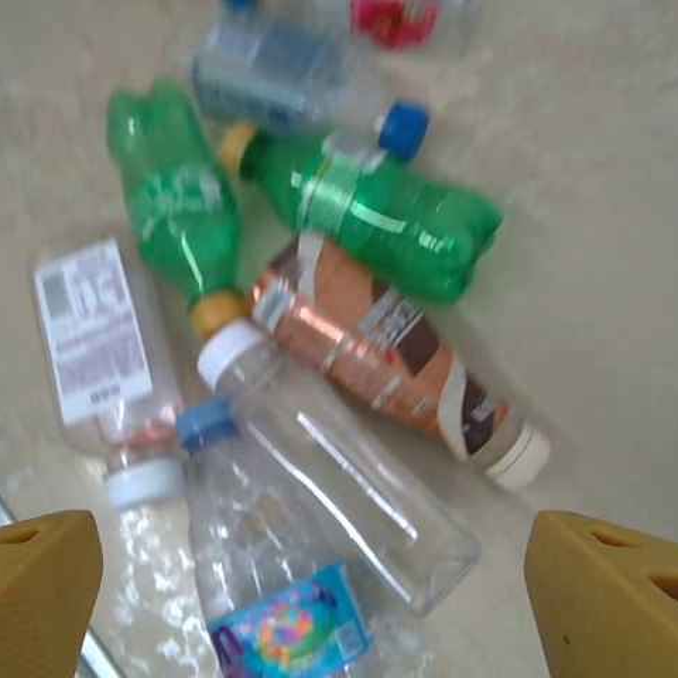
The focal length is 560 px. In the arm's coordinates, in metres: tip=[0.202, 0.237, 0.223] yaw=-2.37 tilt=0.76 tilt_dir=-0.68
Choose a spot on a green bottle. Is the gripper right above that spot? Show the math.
Green bottle: pixel (178, 197)
Spot straight below the gripper: (359, 514)
Offset right in the picture ≈ -0.091 m
Offset up in the picture ≈ 0.159 m
Picture right, in the arm's axes = (cos(yaw), sin(yaw)) = (cos(-2.37), sin(-2.37)) = (-0.717, -0.697)
Picture up, in the arm's axes = (-sin(yaw), cos(yaw)) = (0.697, -0.717)
Move = offset right · picture right + offset up · picture up = -0.091 · (-0.717, -0.697) + 0.159 · (0.697, -0.717) = (0.176, -0.051) m
New position = tip + move = (0.202, 0.237) + (0.176, -0.051) = (0.378, 0.186) m
Length of the move = √(0.176² + (-0.051)²) = 0.183 m
Lined up (within 0.02 m)? 0.183 ≥ 0.02, so no
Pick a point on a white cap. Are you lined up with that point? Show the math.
White cap: pixel (242, 335)
Spot straight below the gripper: (359, 514)
Offset right in the picture ≈ -0.056 m
Offset up in the picture ≈ 0.085 m
Picture right, in the arm's axes = (cos(yaw), sin(yaw)) = (cos(-2.37), sin(-2.37)) = (-0.717, -0.697)
Picture up, in the arm's axes = (-sin(yaw), cos(yaw)) = (0.697, -0.717)
Move = offset right · picture right + offset up · picture up = -0.056 · (-0.717, -0.697) + 0.085 · (0.697, -0.717) = (0.099, -0.022) m
New position = tip + move = (0.202, 0.237) + (0.099, -0.022) = (0.301, 0.215) m
Length of the move = √(0.099² + (-0.022)²) = 0.101 m
Lined up (within 0.02 m)? 0.101 ≥ 0.02, so no
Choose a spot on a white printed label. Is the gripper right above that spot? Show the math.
White printed label: pixel (96, 352)
Spot straight below the gripper: (359, 514)
Offset right in the picture ≈ -0.139 m
Offset up in the picture ≈ 0.082 m
Picture right, in the arm's axes = (cos(yaw), sin(yaw)) = (cos(-2.37), sin(-2.37)) = (-0.717, -0.697)
Picture up, in the arm's axes = (-sin(yaw), cos(yaw)) = (0.697, -0.717)
Move = offset right · picture right + offset up · picture up = -0.139 · (-0.717, -0.697) + 0.082 · (0.697, -0.717) = (0.157, 0.038) m
New position = tip + move = (0.202, 0.237) + (0.157, 0.038) = (0.359, 0.275) m
Length of the move = √(0.157² + 0.038²) = 0.162 m
Lined up (within 0.02 m)? 0.162 ≥ 0.02, so no
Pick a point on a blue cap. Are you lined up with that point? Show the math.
Blue cap: pixel (404, 127)
Spot straight below the gripper: (359, 514)
Offset right in the picture ≈ 0.030 m
Offset up in the picture ≈ 0.205 m
Picture right, in the arm's axes = (cos(yaw), sin(yaw)) = (cos(-2.37), sin(-2.37)) = (-0.717, -0.697)
Picture up, in the arm's axes = (-sin(yaw), cos(yaw)) = (0.697, -0.717)
Move = offset right · picture right + offset up · picture up = 0.030 · (-0.717, -0.697) + 0.205 · (0.697, -0.717) = (0.121, -0.168) m
New position = tip + move = (0.202, 0.237) + (0.121, -0.168) = (0.323, 0.069) m
Length of the move = √(0.121² + (-0.168)²) = 0.207 m
Lined up (within 0.02 m)? 0.207 ≥ 0.02, so no
